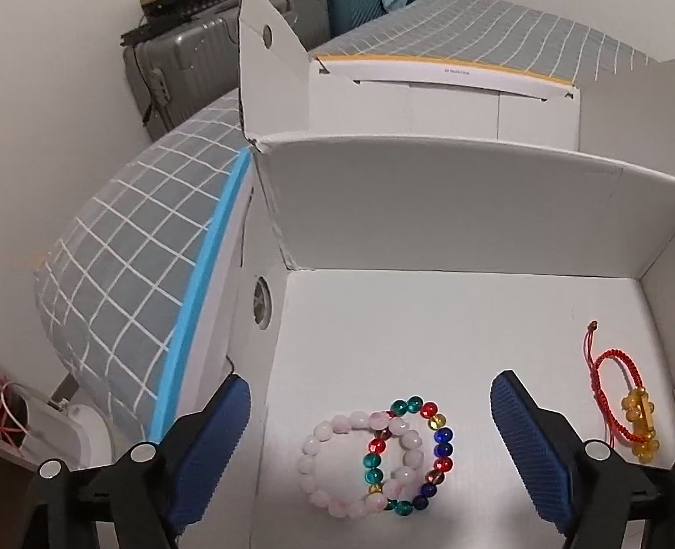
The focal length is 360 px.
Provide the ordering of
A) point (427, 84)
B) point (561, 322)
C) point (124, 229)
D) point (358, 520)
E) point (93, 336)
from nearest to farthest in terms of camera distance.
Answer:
point (358, 520) < point (561, 322) < point (93, 336) < point (124, 229) < point (427, 84)

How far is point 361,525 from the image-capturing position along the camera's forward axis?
0.180 meters

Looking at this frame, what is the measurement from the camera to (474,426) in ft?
0.685

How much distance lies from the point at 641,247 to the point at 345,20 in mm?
885

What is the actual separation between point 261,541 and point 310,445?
7.4 centimetres

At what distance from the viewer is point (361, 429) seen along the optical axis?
216 millimetres

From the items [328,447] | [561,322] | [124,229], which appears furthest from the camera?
[124,229]

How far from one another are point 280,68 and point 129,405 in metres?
0.301

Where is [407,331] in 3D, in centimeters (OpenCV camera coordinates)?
(5.0, 4.1, 25.5)

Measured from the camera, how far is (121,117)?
0.696 meters

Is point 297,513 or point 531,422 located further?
point 297,513

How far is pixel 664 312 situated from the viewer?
0.718 ft

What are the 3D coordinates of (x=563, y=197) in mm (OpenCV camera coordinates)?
(151, -54, 207)

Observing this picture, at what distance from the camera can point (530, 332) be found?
0.799 ft

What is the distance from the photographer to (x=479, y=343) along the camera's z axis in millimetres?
244

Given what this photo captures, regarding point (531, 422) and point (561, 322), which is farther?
point (561, 322)

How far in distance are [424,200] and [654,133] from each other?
0.254 metres

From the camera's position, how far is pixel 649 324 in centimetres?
23.1

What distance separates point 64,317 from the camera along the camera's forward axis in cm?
30.4

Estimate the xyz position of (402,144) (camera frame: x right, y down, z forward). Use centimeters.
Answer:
(3.6, -7.4, 19.6)

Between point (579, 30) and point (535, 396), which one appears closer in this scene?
point (535, 396)

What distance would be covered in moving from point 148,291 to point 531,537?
35.4cm

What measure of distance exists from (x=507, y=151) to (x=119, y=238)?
36.5 cm
